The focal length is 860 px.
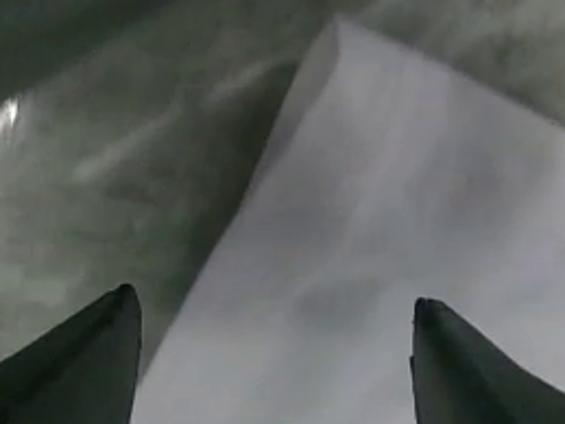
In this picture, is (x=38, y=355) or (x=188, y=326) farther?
(x=188, y=326)

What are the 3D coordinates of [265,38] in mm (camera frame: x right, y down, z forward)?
(-3, -32, 159)

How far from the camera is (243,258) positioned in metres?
0.18

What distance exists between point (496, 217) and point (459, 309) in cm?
2.3

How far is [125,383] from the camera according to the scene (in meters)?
0.14

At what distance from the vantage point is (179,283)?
0.18 metres

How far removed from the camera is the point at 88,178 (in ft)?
0.55

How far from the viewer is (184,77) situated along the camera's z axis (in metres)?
0.16

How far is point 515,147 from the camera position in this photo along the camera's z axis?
0.576 ft

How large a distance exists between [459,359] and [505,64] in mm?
78

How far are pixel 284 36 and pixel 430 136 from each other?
3.6 centimetres

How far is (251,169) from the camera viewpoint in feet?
0.56

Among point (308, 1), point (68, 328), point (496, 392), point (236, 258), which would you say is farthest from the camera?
point (236, 258)

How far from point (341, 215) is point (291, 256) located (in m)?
0.01

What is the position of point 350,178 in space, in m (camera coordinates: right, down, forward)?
(0.014, -0.007, 0.173)

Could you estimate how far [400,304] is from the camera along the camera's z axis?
7.41 inches

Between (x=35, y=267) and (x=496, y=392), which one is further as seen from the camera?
(x=35, y=267)

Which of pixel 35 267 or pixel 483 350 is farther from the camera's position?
pixel 35 267

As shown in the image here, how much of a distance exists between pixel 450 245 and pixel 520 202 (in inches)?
0.69

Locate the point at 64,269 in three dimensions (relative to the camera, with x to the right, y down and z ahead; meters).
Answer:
(-0.044, 0.012, 0.174)

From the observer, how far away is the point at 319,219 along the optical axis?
176mm

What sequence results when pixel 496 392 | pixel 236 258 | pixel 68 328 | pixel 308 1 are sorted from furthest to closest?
pixel 236 258
pixel 308 1
pixel 68 328
pixel 496 392

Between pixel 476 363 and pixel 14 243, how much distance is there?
0.10 m
